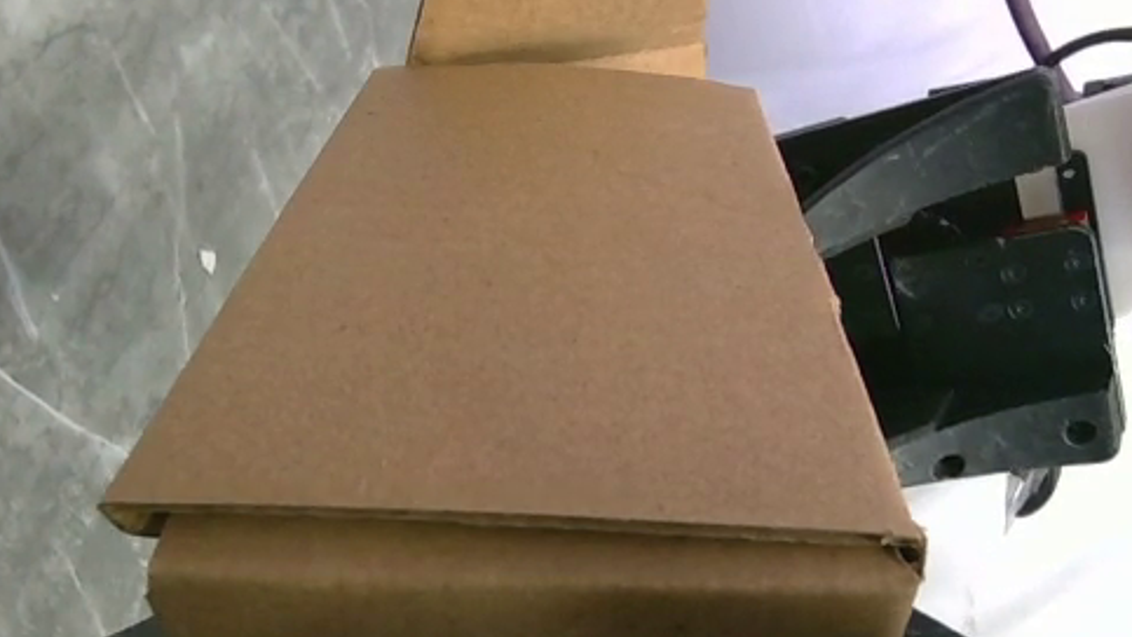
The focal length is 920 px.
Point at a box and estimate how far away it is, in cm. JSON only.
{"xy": [509, 478], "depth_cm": 6.9}
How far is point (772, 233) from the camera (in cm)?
10.3
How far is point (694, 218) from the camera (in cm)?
10.5
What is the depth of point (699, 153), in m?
0.119
